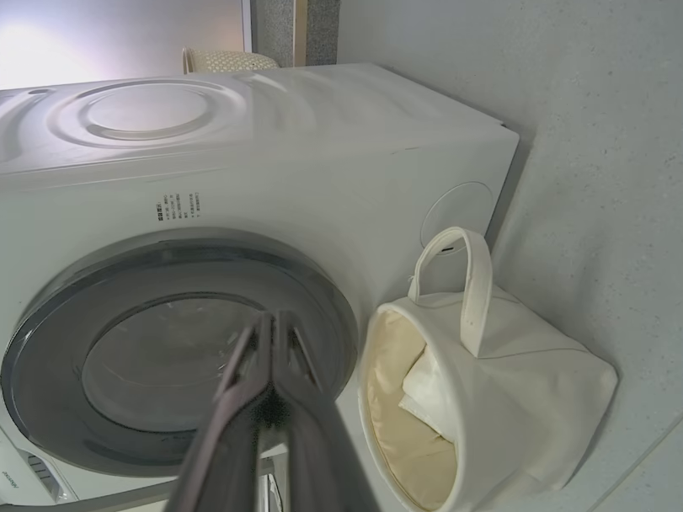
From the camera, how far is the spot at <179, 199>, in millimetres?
422 millimetres
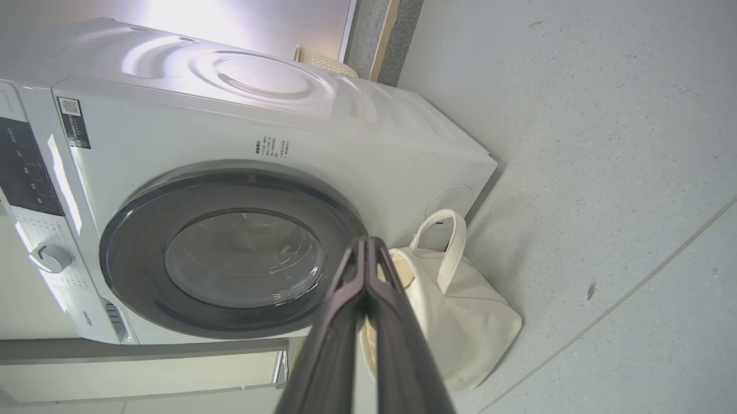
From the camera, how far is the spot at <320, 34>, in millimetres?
1157 millimetres
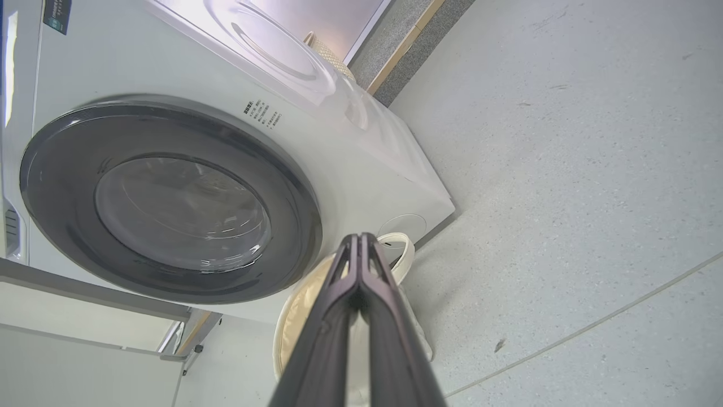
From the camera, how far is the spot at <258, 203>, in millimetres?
536 millimetres
